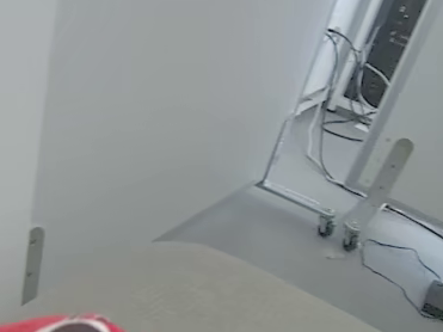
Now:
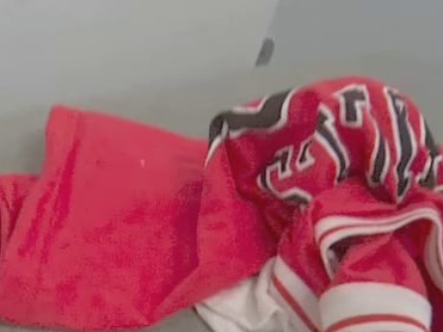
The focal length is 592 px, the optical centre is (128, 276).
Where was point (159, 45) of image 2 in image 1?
out of view
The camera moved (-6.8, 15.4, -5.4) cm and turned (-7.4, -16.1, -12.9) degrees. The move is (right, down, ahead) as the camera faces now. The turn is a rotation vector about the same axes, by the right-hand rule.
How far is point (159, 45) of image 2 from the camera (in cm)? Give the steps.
Same point in image 1: out of view, so can't triangulate
Depth ≈ 59.9 cm
